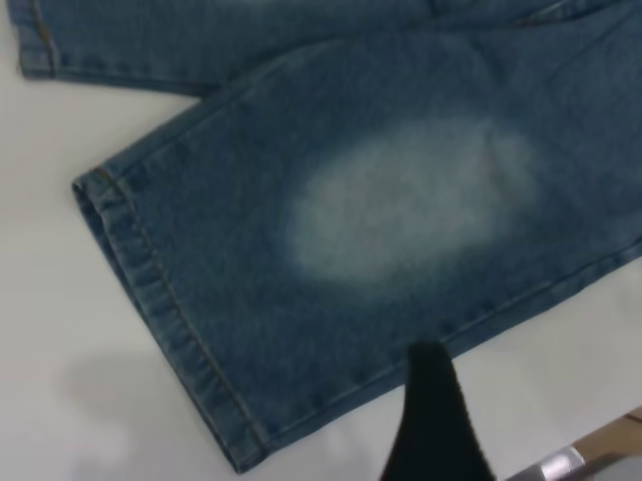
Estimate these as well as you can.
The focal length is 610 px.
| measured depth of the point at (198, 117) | 28.7cm. |
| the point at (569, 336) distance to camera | 34.4cm. |
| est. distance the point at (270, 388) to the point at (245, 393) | 1.2cm. |
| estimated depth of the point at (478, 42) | 31.2cm. |
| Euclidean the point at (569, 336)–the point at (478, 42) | 16.7cm. |
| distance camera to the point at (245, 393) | 28.9cm. |
